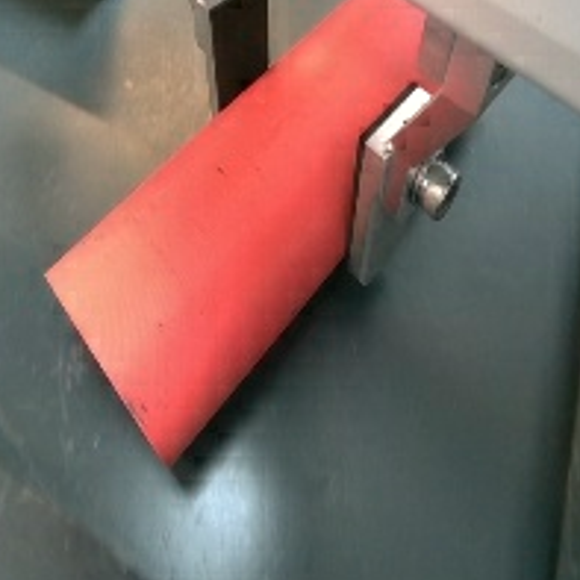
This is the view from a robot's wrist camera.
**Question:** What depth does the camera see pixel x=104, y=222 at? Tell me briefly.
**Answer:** From the lens, pixel x=104, y=222 is about 128 mm away.

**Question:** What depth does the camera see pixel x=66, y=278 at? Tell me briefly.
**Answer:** From the lens, pixel x=66, y=278 is about 118 mm away.

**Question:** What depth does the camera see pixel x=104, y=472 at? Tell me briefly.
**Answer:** From the lens, pixel x=104, y=472 is about 128 mm away.

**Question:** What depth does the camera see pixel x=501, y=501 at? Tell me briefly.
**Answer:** From the lens, pixel x=501, y=501 is about 128 mm away.

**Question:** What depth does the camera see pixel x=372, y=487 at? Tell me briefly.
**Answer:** From the lens, pixel x=372, y=487 is about 128 mm away.

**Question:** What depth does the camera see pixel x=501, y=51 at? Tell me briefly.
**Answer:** From the lens, pixel x=501, y=51 is about 64 mm away.

